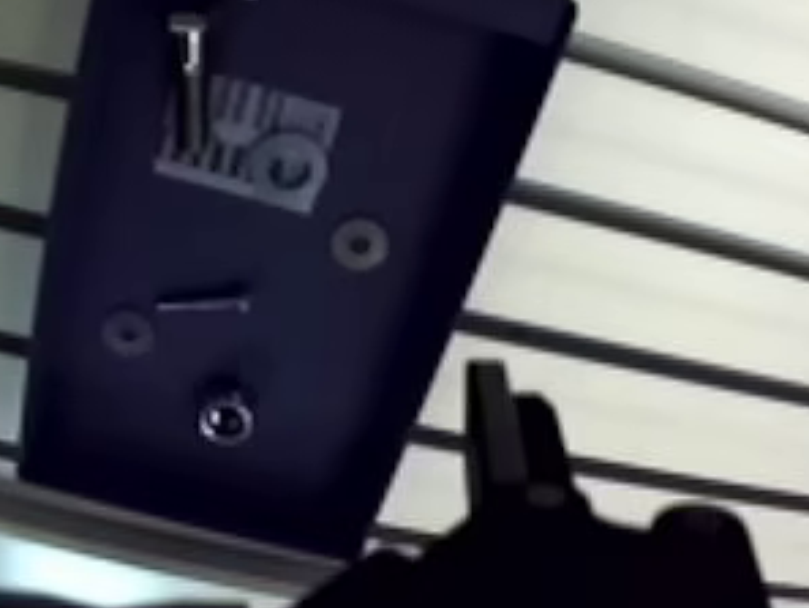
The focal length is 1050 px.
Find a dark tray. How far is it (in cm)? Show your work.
Position in the image: (382, 66)
Endpoints: (65, 163), (472, 273)
Apparent span = √((472 − 65)² + (273 − 163)²) = 422 px
True span ≈ 12.7 cm
Distance = focal length × true span / apparent span = 1050 × 12.7 / 422 = 31.6 cm
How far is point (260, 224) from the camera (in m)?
0.32
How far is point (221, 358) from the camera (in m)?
0.34
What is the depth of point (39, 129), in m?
0.31
